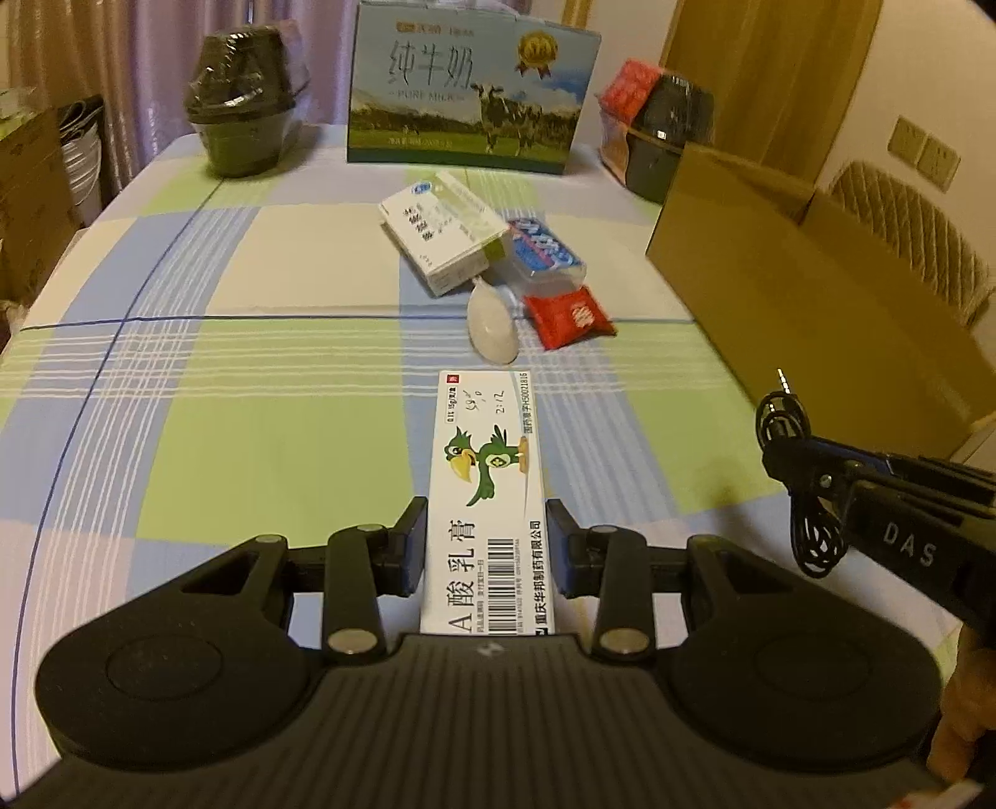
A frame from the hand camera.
(1) I'm curious how wide the red packet near (570,318) is. Roughly is fine. Answer in a sentence.
Solution: It measures about 4 cm.
(2) Taking depth into account, what's the distance between the milk carton case near (470,94) and the blue packet near (545,249)? Roughly is fine. Answer in a sentence.
Solution: The distance is about 25 cm.
